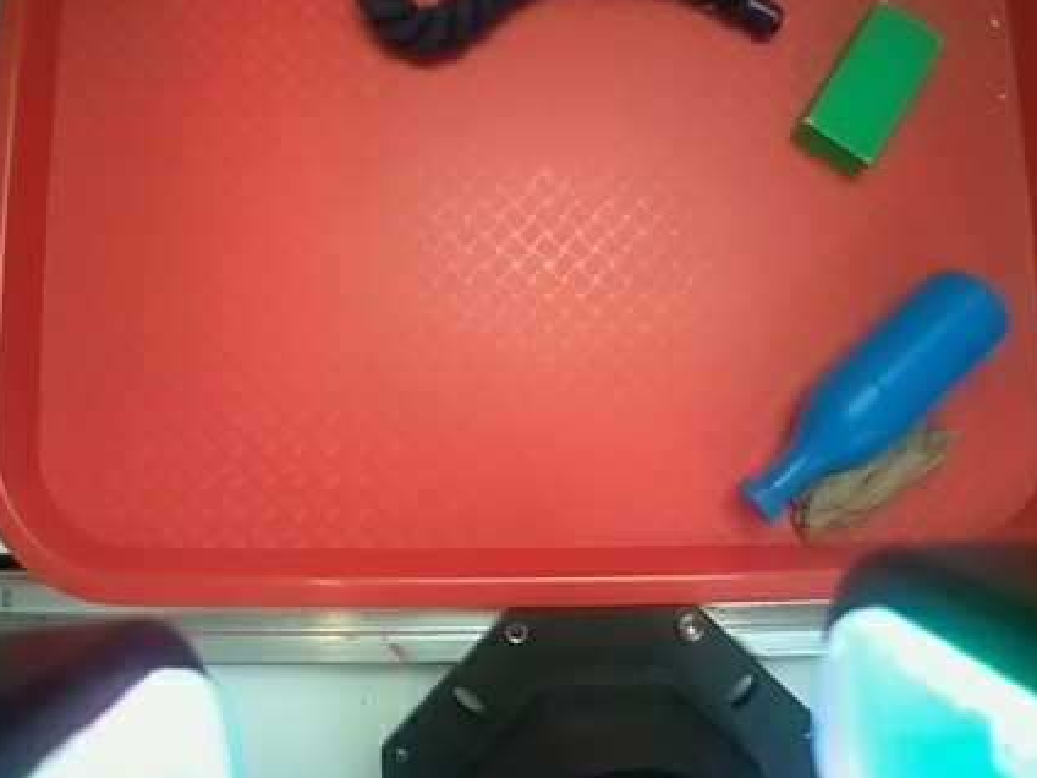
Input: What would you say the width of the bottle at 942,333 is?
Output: Approximately 0.032m
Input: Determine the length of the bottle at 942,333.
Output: Approximately 0.112m
